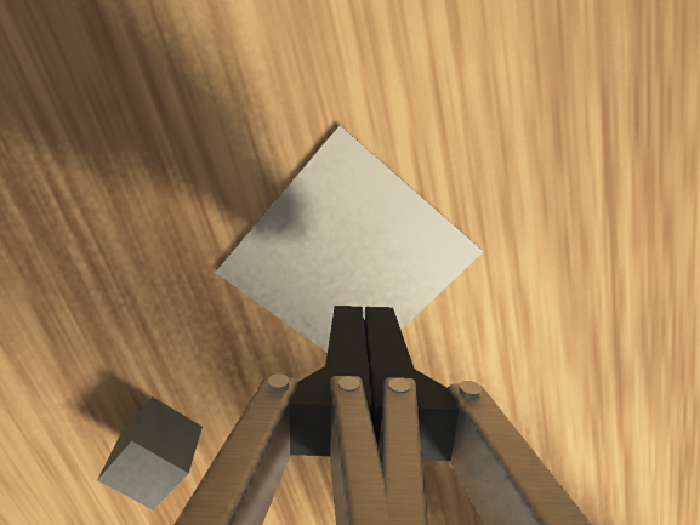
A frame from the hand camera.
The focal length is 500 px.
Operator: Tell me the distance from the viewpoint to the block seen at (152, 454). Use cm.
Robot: 18.1 centimetres
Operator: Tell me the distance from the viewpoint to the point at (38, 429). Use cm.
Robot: 20.4 centimetres
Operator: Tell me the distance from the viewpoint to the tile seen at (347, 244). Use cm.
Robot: 17.7 centimetres
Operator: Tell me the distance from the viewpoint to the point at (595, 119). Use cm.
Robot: 16.7 centimetres
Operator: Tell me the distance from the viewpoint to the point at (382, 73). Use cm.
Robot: 15.6 centimetres
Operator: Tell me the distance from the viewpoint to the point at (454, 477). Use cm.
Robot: 22.8 centimetres
